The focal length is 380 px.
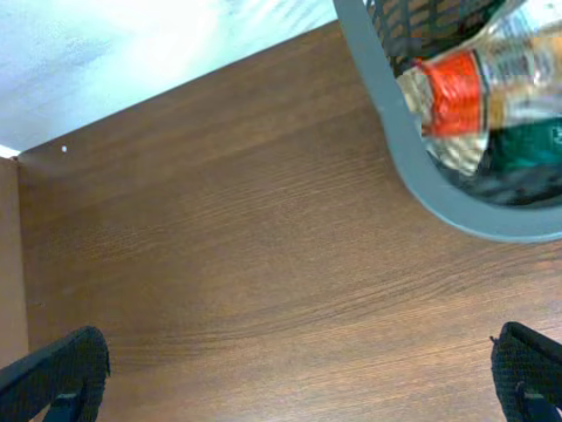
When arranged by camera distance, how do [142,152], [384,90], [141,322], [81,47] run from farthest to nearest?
[142,152] → [141,322] → [81,47] → [384,90]

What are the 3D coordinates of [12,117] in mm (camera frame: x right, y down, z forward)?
(-425, -148, 635)

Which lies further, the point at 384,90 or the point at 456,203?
the point at 384,90

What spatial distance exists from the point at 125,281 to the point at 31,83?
31.8cm

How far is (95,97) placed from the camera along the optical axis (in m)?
0.630

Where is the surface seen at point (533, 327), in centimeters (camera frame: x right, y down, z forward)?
(29.0, 13.4, 41.2)

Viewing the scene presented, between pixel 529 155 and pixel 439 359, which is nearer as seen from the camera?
pixel 529 155

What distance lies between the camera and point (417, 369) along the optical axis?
1.463 feet

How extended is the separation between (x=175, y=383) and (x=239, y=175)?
0.312 metres

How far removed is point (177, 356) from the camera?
21.91 inches

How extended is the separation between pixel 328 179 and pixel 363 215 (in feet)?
0.230

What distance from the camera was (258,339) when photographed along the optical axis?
52.0 centimetres

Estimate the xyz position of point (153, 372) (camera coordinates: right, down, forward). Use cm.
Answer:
(-18.3, 23.4, 56.5)

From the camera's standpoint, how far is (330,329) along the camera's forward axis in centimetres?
48.9

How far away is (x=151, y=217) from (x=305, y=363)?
0.323 m

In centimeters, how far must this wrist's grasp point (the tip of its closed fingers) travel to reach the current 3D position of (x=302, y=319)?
42.4

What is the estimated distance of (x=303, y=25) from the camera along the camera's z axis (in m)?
0.565

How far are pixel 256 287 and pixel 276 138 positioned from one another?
21.7cm

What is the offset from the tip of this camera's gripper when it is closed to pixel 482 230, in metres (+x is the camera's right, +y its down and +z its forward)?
(0.100, -0.024, 0.097)

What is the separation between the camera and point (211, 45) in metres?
0.567

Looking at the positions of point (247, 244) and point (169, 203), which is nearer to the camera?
point (247, 244)

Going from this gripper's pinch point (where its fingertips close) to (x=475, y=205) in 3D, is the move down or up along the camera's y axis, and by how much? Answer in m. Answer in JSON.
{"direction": "up", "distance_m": 0.037}

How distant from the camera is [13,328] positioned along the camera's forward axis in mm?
642

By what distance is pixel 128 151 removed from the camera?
65.3 centimetres

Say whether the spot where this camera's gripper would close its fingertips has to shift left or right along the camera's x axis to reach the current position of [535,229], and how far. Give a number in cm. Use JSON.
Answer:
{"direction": "right", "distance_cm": 12.5}

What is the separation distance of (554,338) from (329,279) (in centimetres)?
26.9

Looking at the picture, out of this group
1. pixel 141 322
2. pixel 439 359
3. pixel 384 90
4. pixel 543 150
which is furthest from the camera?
pixel 141 322
